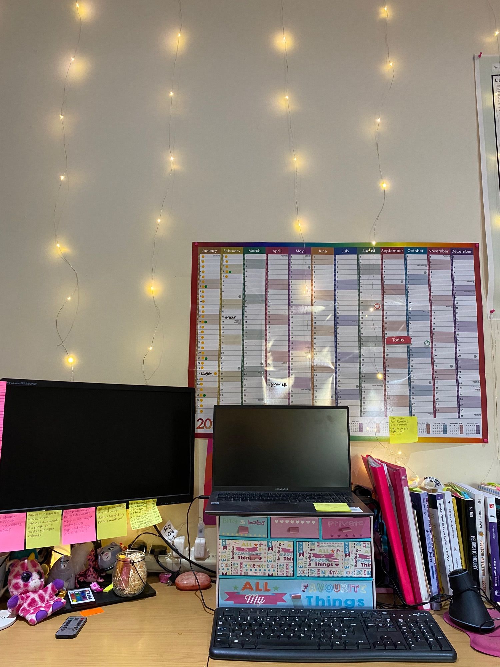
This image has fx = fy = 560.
Query: Tell me the distance from the camera to the black logitech keyboard at (327,635). Tell me briefly.
Result: I'd say 110 cm.
Query: At what distance from the camera does the wall year planner calendar appear? Tell me briefly.
Result: 157 cm.
Query: Between the string of fairy lights at (378,122) and pixel (5,472), which is further from where the shot was taken? Use a full sentence.
Result: The string of fairy lights at (378,122) is the more distant one.
